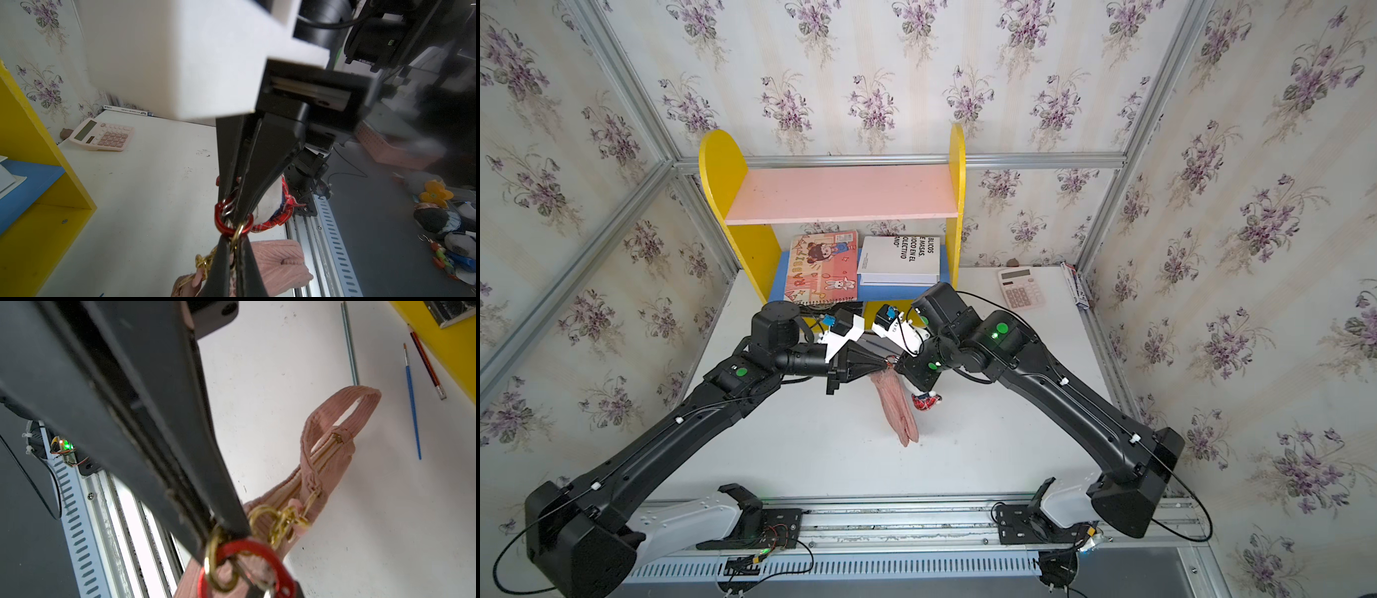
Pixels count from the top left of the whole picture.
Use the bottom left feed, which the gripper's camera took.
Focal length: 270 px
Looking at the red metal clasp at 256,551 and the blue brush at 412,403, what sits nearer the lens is the red metal clasp.
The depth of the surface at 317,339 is 40.8 centimetres.
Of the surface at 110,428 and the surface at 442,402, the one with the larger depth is the surface at 442,402.
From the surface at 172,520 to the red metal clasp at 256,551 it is 2.4 centimetres.
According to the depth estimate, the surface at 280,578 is 7.6 centimetres from the camera.
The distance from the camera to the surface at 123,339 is 6.2 centimetres.
